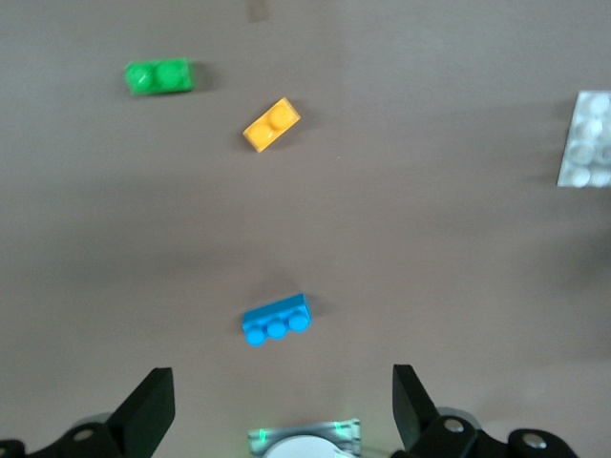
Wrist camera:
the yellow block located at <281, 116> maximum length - 6.3 centimetres.
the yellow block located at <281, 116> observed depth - 42.1 centimetres.
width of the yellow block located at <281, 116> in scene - 2.8 centimetres.
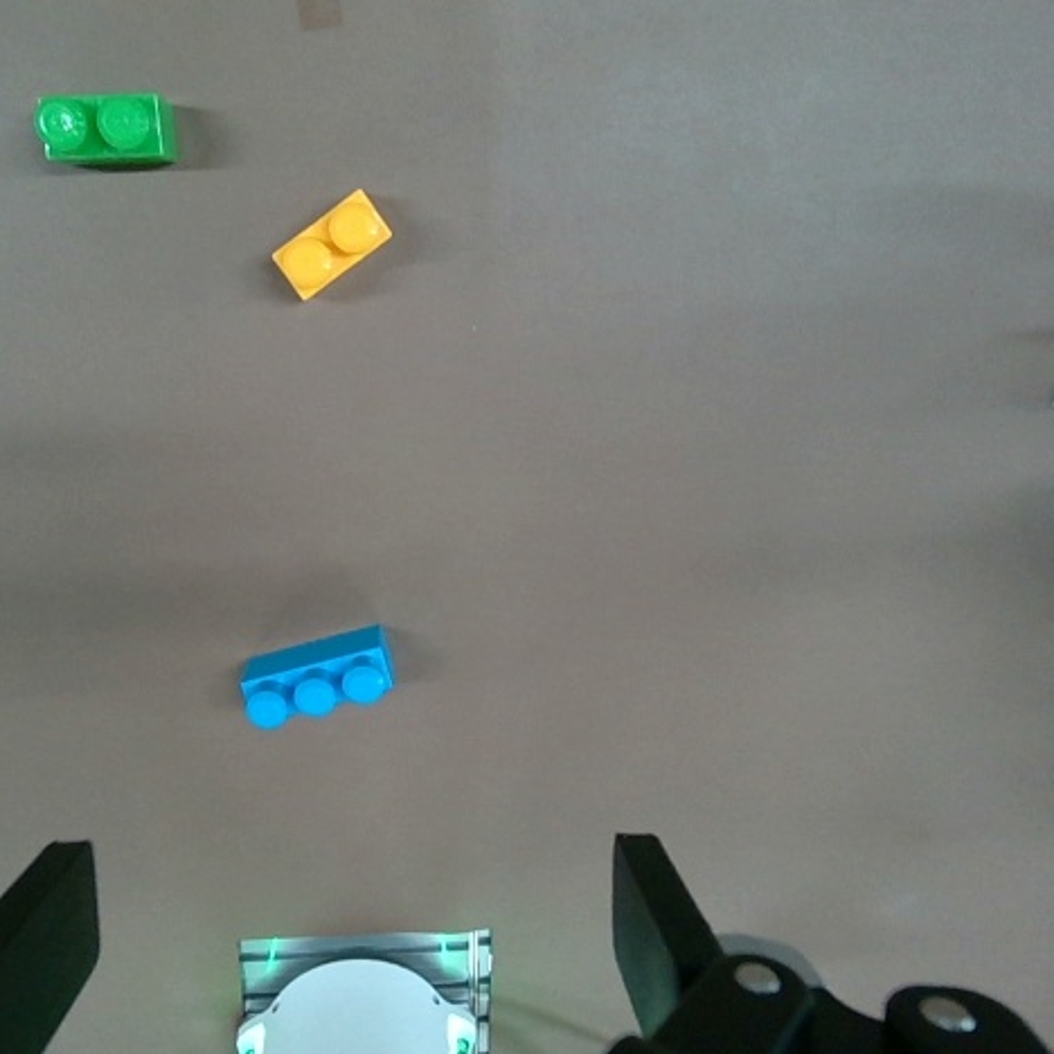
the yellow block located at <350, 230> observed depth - 46.9 centimetres.
